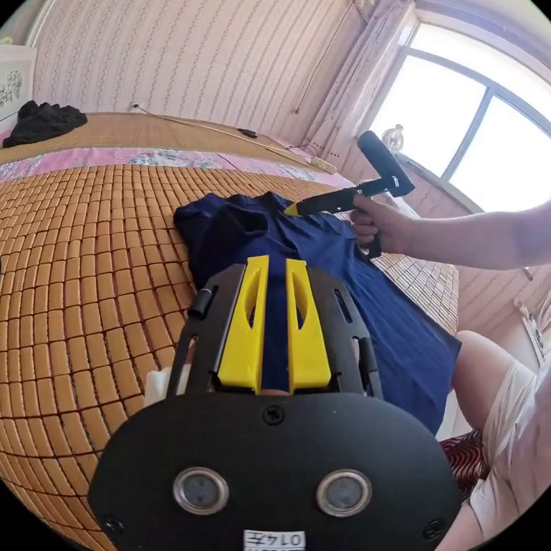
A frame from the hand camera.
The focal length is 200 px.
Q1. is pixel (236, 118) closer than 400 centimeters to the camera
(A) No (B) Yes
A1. (B) Yes

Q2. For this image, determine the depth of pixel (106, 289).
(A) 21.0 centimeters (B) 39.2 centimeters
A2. (A) 21.0 centimeters

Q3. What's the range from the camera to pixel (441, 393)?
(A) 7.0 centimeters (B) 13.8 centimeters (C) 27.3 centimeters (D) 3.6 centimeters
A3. (C) 27.3 centimeters

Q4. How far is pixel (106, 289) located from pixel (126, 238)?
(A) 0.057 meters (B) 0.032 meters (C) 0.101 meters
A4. (C) 0.101 meters

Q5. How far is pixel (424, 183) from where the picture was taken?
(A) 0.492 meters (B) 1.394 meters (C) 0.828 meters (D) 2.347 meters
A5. (B) 1.394 meters

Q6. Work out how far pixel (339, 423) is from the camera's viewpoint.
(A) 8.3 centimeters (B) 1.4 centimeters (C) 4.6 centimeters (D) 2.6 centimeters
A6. (C) 4.6 centimeters

